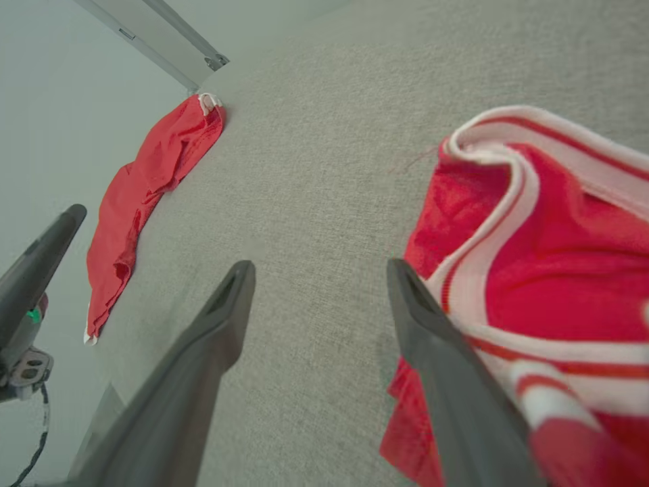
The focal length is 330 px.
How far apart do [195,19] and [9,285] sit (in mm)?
925

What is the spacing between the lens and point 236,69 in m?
0.431

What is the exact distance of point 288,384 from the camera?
0.191 meters

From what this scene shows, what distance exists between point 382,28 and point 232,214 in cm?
19.4

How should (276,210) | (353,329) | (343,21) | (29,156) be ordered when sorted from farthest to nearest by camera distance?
(29,156)
(343,21)
(276,210)
(353,329)

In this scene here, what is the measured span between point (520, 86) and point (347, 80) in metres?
0.130

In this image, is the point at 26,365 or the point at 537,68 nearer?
the point at 537,68

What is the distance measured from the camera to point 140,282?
364 millimetres

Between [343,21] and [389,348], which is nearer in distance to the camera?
[389,348]

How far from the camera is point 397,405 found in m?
0.141

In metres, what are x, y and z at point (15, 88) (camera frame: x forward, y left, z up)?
(0.692, 0.697, 0.350)

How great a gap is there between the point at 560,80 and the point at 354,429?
19.2 cm

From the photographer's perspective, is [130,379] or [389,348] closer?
[389,348]

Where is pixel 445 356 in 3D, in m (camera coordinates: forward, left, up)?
(0.073, -0.026, -0.024)

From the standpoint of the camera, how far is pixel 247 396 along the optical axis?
0.691 feet

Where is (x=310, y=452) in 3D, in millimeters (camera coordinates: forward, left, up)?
(171, 7, -108)

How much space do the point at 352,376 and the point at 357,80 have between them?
0.684 ft

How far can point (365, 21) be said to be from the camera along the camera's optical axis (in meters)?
0.285

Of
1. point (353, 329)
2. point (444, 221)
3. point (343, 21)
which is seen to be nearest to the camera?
point (444, 221)

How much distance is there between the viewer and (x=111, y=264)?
416mm

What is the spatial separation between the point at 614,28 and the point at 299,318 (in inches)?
8.44

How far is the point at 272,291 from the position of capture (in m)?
0.223

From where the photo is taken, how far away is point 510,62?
0.587ft
